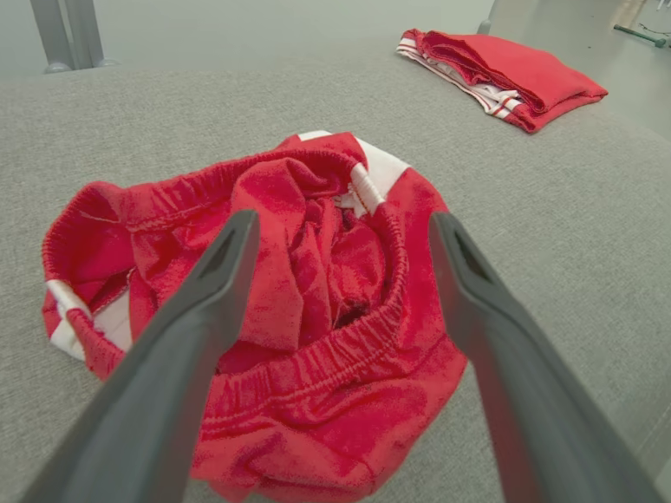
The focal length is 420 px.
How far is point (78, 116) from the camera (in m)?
0.315
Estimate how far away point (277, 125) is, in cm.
34.0
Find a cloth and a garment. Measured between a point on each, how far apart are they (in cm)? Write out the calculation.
Cloth: pixel (524, 87), depth ≈ 42.5 cm
Garment: pixel (340, 370), depth ≈ 15.3 cm
Gap across the image ≈ 26.1 cm
Depth gap = 42.5 - 15.3 = 27.2 cm
Distance = sqrt(gap across the image^2 + depth gap^2) = sqrt(26.1^2 + 27.2^2) = 37.7 cm
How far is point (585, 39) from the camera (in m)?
2.148
